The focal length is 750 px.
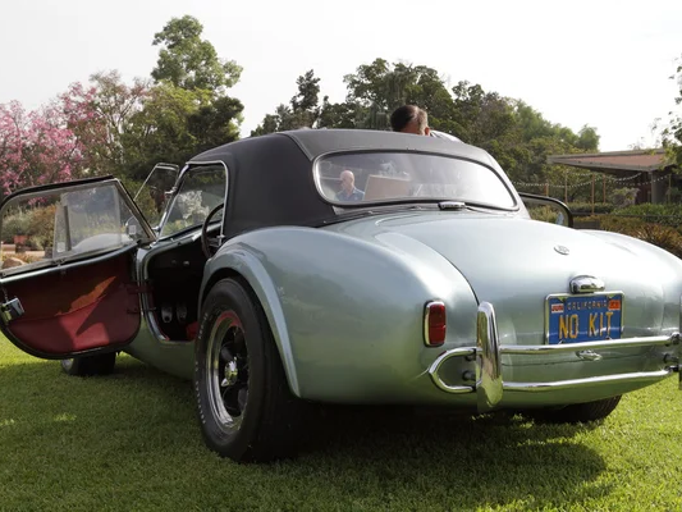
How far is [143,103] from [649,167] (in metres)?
26.4

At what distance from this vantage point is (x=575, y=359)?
2.90 metres

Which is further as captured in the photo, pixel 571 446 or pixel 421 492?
pixel 571 446

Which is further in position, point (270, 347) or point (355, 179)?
point (355, 179)

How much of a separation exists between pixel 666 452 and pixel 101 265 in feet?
10.9

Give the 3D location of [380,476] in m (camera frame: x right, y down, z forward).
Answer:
(0.16, 0.92, 3.12)

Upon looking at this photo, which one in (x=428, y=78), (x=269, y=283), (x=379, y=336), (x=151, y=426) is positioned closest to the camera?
(x=379, y=336)

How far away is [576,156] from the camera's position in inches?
1278

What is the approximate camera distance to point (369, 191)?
3.72 meters

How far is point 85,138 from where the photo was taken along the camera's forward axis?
38.7 metres

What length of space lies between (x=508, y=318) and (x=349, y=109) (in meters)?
39.7

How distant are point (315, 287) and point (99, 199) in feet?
7.14

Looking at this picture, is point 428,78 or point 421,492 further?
point 428,78

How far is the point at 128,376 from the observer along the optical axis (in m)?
5.56

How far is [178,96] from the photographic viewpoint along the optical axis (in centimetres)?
4307

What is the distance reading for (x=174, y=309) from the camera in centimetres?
478

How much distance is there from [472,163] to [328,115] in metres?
38.9

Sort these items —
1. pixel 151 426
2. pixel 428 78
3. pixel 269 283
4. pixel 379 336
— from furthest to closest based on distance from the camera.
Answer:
pixel 428 78, pixel 151 426, pixel 269 283, pixel 379 336

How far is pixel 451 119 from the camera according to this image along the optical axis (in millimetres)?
41778

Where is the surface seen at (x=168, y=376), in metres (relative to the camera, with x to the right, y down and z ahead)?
(-1.28, 0.89, 5.58)

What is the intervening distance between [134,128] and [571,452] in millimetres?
40409

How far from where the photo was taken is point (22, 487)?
3.19 meters

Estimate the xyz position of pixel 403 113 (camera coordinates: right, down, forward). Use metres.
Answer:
(0.46, -1.05, 5.55)
